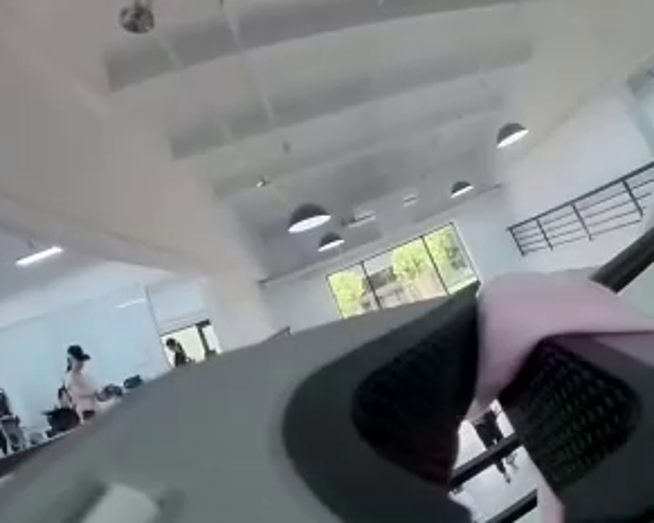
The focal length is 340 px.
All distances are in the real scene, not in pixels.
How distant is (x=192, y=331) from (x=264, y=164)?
3255 millimetres

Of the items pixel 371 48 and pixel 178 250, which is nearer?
pixel 371 48

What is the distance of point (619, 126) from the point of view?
11.244 feet

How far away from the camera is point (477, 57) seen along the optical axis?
4113 millimetres

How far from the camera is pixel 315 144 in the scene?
5.589 meters

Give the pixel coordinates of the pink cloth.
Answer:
(518, 337)

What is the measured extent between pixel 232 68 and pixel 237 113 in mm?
909

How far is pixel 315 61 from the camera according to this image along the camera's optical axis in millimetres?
3756

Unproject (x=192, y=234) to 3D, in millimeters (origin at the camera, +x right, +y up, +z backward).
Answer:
(-1951, 307, -5354)

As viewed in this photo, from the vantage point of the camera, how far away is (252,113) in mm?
4560

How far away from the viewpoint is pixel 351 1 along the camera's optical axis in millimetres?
2916

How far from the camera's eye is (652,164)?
3071 mm

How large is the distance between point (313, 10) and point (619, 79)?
419.1 centimetres

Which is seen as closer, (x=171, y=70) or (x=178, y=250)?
(x=171, y=70)

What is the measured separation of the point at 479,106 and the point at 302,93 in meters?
3.362

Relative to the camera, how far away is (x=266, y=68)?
369.7cm

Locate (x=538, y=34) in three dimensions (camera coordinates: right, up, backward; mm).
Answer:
(3107, 3485, -3768)
